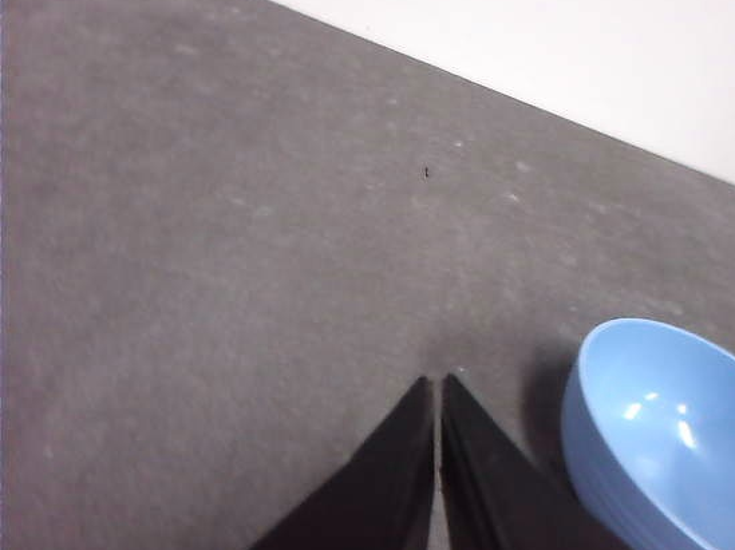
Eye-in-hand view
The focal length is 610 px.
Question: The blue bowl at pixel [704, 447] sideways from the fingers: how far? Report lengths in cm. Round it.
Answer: right: 13

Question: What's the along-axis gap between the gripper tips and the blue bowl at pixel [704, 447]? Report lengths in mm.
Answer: 149

